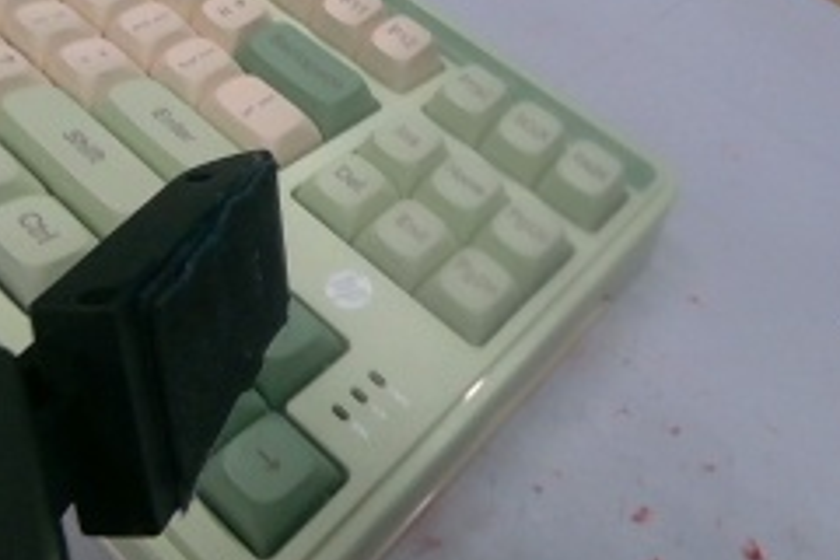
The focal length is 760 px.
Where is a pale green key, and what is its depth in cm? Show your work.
Position in the image: (92, 169)
Edge pixels: (45, 180), (99, 125)
Span in the image = √((99 - 45)² + (180 - 125)²) = 77 px
Actual span ≈ 1.6 cm
Depth = focal length · actual span / span in the image = 760 · 1.6 / 77 = 15.8 cm
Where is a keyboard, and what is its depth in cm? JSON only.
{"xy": [54, 29], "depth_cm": 18.8}
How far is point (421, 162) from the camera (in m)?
0.185
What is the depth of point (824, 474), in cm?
19.4
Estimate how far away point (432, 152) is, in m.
0.188
